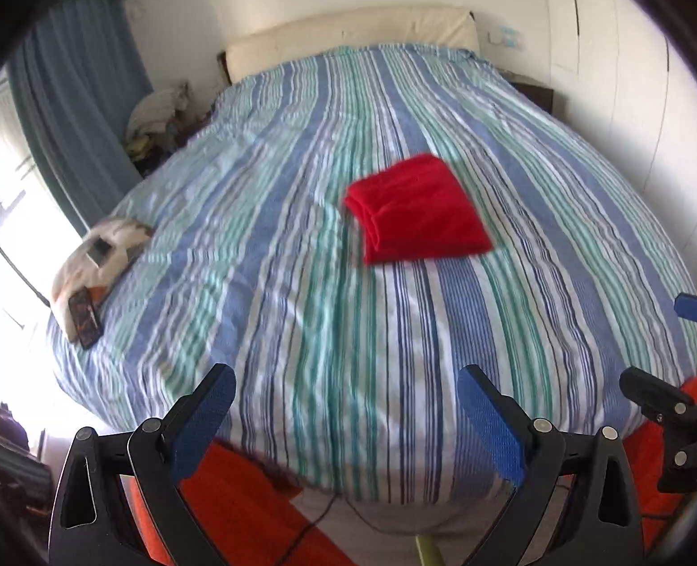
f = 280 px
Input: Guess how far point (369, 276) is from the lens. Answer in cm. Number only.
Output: 37.4
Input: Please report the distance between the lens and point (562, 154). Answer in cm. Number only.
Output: 48.2
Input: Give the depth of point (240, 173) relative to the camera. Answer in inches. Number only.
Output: 26.8
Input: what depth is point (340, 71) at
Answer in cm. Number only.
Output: 112.2
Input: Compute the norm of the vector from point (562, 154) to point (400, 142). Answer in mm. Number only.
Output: 426
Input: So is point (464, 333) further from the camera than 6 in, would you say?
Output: yep
